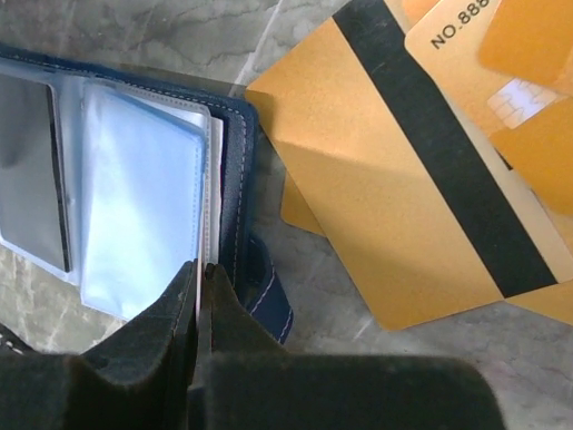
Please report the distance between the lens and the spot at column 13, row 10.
19.0 centimetres
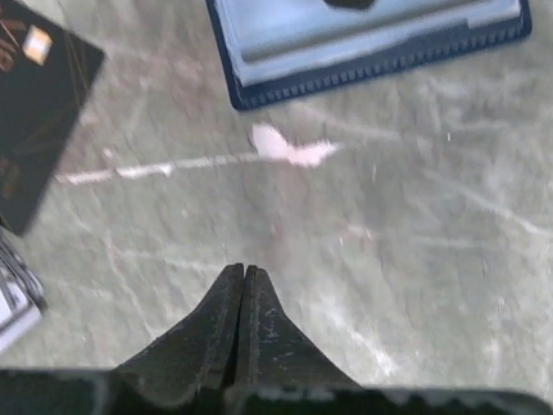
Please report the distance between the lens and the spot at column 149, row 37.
20.9 centimetres
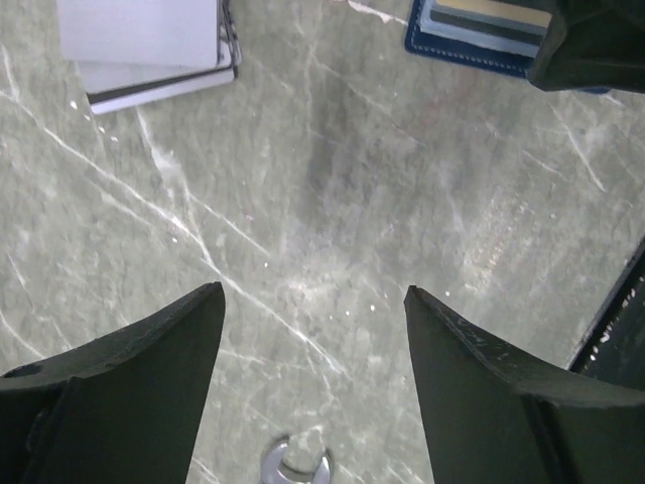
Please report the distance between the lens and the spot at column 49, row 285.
28.7 centimetres
